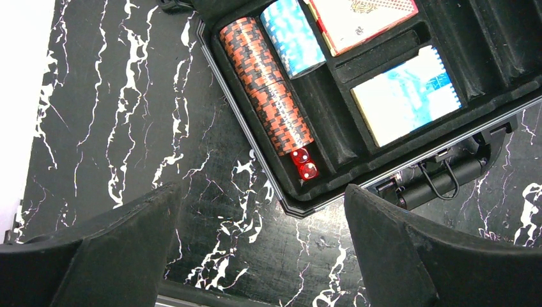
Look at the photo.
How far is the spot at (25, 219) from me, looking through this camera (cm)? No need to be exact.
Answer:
Around 32 centimetres.
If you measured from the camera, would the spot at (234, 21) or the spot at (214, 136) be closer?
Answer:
The spot at (234, 21).
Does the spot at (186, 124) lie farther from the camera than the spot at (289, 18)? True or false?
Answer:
True.
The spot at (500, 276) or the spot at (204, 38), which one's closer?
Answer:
The spot at (500, 276).
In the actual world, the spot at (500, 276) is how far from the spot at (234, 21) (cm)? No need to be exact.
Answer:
Around 26 centimetres.
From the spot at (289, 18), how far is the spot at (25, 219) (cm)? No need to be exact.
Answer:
Around 37 centimetres.
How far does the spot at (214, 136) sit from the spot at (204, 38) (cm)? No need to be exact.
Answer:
Around 10 centimetres.
